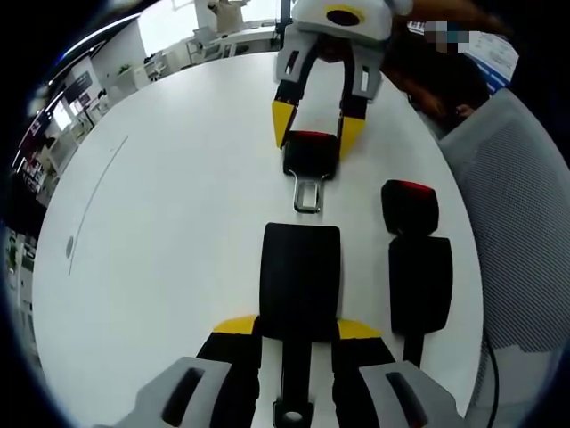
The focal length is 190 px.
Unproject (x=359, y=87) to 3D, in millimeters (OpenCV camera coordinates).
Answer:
(62, -130, 133)

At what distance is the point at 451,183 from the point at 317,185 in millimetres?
192

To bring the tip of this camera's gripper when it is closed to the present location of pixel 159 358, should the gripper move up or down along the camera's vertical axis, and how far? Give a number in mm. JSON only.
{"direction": "down", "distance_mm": 56}

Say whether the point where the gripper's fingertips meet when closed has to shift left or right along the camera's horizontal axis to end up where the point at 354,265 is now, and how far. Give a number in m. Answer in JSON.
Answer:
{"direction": "right", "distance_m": 0.045}

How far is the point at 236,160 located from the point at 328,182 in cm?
9.8

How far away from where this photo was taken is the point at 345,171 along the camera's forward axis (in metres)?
0.178

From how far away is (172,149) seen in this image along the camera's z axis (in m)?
0.200

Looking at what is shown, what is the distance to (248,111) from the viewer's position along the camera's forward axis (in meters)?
0.226

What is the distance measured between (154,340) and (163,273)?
0.211ft

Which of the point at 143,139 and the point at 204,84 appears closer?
the point at 143,139

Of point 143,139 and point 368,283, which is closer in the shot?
point 368,283

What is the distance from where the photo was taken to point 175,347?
0.361 feet

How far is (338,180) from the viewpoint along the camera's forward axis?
173mm

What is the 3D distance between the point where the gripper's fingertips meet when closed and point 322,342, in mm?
31

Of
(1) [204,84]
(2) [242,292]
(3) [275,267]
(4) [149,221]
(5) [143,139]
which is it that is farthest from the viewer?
(1) [204,84]

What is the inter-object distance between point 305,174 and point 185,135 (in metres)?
0.187

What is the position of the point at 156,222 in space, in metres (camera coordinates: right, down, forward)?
(-0.139, -0.005, 0.156)

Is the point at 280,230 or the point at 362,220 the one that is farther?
the point at 362,220

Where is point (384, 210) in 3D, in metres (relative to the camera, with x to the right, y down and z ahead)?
(0.082, -0.015, 0.155)

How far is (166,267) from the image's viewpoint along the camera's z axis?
0.452ft

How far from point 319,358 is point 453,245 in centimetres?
17.3

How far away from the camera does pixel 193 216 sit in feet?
0.518

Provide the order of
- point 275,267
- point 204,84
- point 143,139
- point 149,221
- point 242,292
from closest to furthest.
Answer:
point 275,267 → point 242,292 → point 149,221 → point 143,139 → point 204,84

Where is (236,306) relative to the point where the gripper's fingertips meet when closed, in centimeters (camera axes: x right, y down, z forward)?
(-4.6, 0.0, 1.2)

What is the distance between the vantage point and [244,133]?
0.668ft

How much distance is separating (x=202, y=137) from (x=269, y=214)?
0.151 m

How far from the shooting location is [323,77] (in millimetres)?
288
